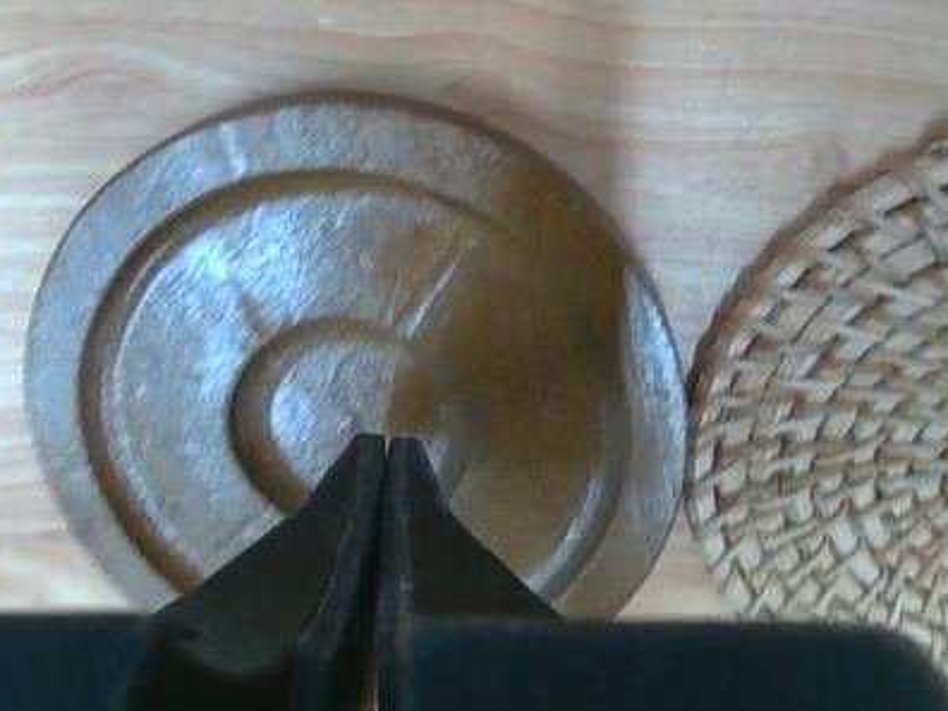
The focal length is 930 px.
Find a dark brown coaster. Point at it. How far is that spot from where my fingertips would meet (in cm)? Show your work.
Where the fingertips would meet: at (385, 461), depth ≈ 14.9 cm
Dark brown coaster: at (319, 271), depth ≈ 14.2 cm
Forward = object depth - fingertip depth = 14.2 - 14.9 = -0.7 cm
Right of the fingertips ≈ -1.0 cm
Down from the fingertips ≈ -3.0 cm
Distance = √(forward² + right² + down²) = √((-0.7)² + (-1.0)² + (-3.0)²) = 3.2 cm
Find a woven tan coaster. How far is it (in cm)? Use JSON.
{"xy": [946, 405], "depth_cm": 14.2}
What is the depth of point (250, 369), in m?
0.150
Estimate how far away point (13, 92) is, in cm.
14.9
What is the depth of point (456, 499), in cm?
15.4
